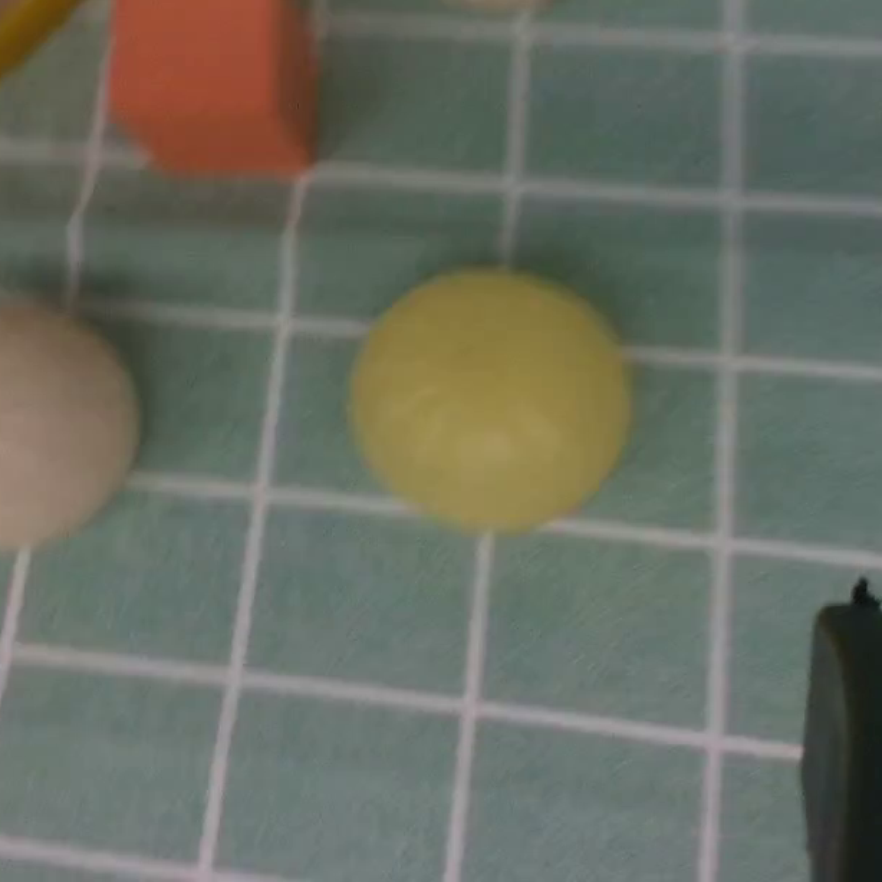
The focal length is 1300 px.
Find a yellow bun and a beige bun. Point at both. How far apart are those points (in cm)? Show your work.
Yellow bun: pixel (490, 397), depth: about 24.2 cm
Beige bun: pixel (0, 427), depth: about 25.4 cm
Offset in the image plane: about 9.5 cm
Depth offset = 25.4 - 24.2 = 1.2 cm
Distance = sqrt(offset in the image plane^2 + depth offset^2) = sqrt(9.5^2 + 1.2^2) = 9.6 cm
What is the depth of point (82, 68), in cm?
31.7
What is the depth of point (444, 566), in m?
0.273
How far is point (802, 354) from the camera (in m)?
0.278
